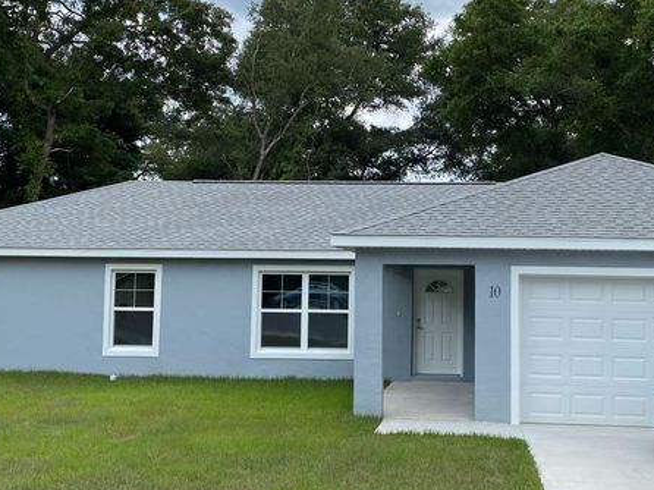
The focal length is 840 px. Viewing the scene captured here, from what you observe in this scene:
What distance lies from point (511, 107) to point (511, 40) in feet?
8.23

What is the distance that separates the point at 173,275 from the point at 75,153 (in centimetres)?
2191

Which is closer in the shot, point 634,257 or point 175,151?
point 634,257

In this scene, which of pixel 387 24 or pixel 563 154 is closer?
pixel 563 154

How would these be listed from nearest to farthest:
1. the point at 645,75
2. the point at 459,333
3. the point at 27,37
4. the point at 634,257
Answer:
the point at 634,257 → the point at 459,333 → the point at 645,75 → the point at 27,37

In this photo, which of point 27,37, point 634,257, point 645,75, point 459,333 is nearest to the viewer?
point 634,257

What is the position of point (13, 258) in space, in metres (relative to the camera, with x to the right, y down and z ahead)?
(-6.17, 0.26, 17.35)

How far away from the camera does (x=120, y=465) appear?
879 cm

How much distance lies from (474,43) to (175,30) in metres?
15.3

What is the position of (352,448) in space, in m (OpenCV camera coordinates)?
(0.30, 2.29, 9.52)

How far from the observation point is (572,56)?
27406mm

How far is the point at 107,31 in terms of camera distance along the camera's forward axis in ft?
119

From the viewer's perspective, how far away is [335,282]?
1630cm

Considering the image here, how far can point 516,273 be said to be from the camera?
11.5 meters

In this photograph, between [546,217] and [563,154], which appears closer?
[546,217]

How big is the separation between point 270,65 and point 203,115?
517 cm

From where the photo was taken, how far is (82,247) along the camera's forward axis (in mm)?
16738

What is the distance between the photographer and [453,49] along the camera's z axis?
102 ft

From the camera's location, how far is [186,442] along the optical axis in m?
10.00

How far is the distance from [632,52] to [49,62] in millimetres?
23697

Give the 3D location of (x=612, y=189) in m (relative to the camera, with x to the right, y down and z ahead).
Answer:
(4.64, -0.89, 13.21)

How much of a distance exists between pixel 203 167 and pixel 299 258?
75.5 ft

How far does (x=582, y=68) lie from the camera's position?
27.5 m
